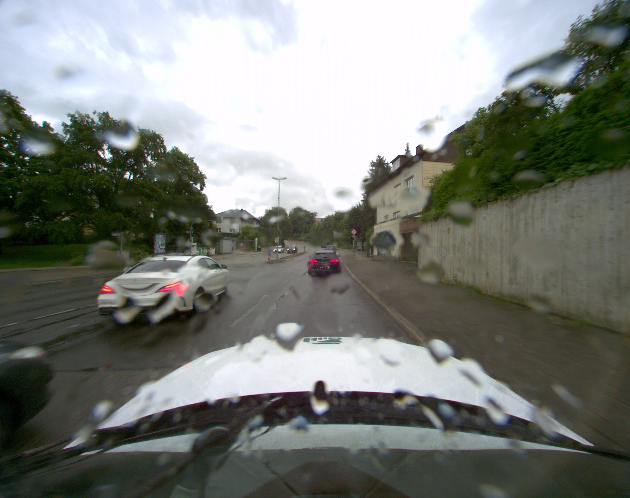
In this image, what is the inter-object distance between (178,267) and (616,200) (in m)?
8.00

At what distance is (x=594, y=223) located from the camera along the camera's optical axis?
4.18 meters

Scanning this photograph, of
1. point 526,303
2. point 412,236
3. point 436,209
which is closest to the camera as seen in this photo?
point 526,303

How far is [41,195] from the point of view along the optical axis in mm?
22387

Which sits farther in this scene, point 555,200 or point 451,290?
point 451,290

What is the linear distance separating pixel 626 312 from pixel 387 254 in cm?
1871

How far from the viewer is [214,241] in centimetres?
4573

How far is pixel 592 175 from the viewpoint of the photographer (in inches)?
166

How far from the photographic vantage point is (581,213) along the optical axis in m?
4.36

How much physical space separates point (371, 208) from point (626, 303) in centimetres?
4411

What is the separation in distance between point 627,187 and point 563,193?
3.35 ft

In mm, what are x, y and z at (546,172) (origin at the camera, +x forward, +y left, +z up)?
(5433, -5225, 1718)

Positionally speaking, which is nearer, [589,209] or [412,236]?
[589,209]

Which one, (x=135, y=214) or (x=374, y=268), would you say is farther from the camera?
(x=135, y=214)

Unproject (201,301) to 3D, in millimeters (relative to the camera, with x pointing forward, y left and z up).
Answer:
(5120, 2569, -1145)

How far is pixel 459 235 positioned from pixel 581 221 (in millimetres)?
4066

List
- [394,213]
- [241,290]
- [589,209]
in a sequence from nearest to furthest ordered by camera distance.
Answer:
[589,209]
[241,290]
[394,213]

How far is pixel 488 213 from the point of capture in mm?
6898

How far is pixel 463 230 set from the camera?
8165 millimetres

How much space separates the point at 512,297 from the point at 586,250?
6.76ft

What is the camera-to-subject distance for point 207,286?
5.99 metres

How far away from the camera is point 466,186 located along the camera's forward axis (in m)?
9.00

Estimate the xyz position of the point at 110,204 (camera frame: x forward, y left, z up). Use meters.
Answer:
(27.96, 24.80, 5.07)
